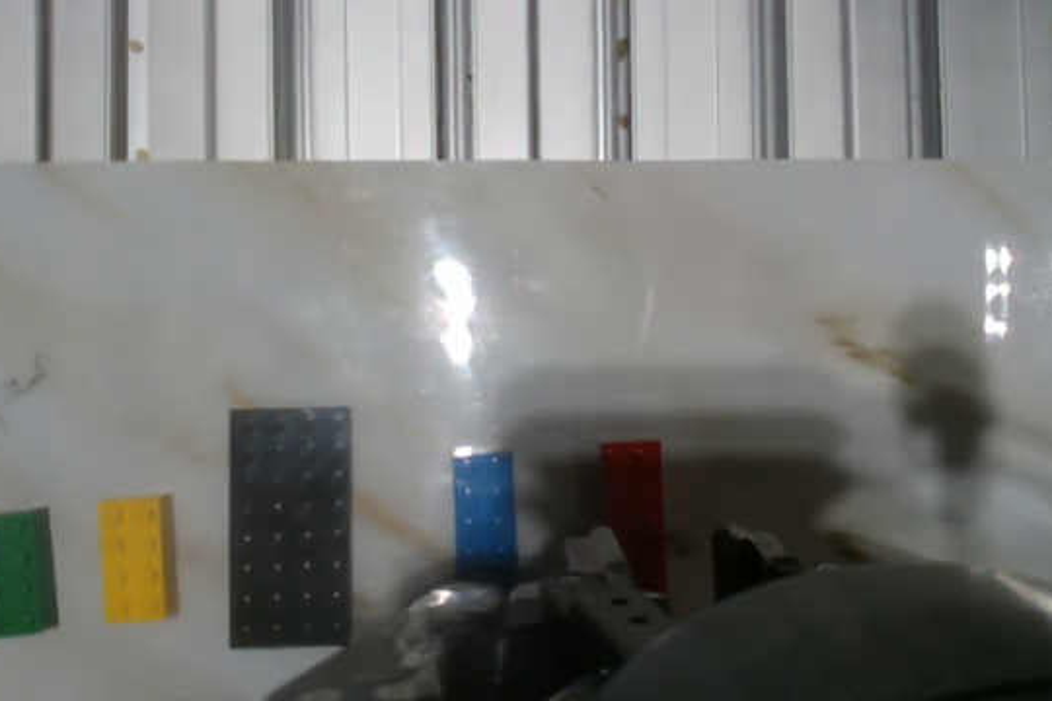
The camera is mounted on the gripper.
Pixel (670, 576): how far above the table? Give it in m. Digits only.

0.000

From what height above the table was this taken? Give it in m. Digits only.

0.246

